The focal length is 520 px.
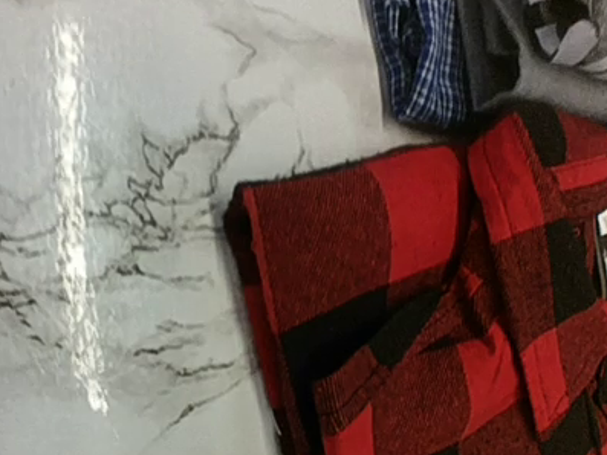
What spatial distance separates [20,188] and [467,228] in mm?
135

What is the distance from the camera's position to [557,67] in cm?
17.4

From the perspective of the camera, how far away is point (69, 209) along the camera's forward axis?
0.122 metres

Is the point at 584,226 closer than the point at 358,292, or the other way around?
the point at 358,292

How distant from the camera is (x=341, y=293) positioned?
0.142 metres

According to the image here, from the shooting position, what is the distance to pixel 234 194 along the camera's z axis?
147 mm

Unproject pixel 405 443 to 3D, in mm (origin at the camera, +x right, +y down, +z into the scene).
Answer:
(32, 64, 143)

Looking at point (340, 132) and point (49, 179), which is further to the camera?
point (340, 132)

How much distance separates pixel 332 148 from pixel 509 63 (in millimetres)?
81

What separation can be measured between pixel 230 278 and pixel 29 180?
0.203 feet

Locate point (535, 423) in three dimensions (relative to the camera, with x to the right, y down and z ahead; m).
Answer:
(0.086, 0.069, 0.166)

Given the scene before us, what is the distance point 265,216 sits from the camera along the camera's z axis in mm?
133

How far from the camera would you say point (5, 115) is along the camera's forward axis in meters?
0.114

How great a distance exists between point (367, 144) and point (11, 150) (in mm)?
116

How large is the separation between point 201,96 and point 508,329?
123mm

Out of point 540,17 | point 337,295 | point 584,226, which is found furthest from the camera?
point 584,226

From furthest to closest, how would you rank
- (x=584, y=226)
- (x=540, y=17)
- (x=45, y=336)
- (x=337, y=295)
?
(x=584, y=226)
(x=540, y=17)
(x=337, y=295)
(x=45, y=336)

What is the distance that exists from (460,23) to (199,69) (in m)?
0.106

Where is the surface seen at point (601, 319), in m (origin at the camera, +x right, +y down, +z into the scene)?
(0.119, 0.034, 0.180)

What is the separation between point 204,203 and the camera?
0.469 ft

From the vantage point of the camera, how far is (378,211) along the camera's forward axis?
0.147 meters

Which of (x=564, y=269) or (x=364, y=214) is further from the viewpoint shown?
(x=564, y=269)

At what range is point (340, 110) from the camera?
6.83 inches
